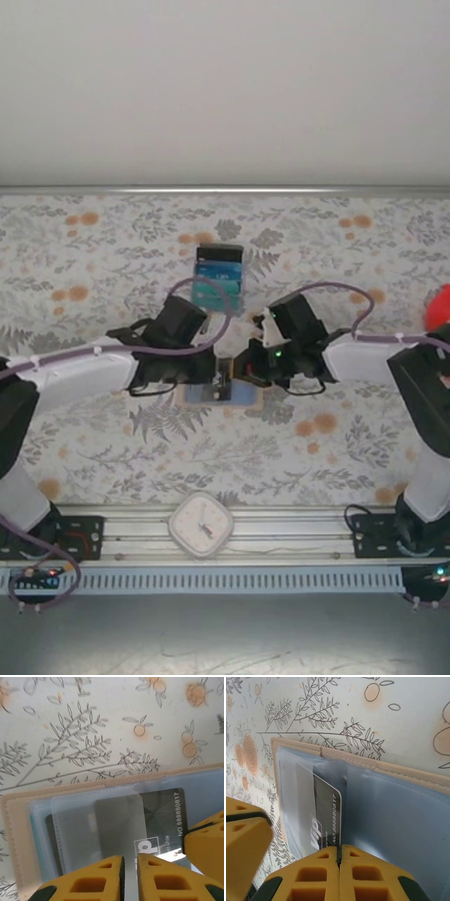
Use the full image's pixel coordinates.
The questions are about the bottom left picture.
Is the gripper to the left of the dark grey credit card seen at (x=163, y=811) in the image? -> Yes
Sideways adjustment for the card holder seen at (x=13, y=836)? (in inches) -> 2.6 in left
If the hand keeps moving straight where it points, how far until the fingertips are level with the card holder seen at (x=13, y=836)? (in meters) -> About 0.020 m
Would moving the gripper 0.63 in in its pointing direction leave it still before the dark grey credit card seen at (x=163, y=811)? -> Yes
